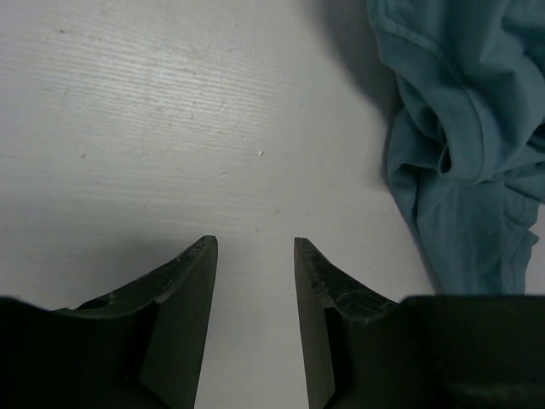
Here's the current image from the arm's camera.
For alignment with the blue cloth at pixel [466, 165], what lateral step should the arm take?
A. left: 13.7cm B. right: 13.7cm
B.
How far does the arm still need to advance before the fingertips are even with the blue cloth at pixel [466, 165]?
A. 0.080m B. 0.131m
A.
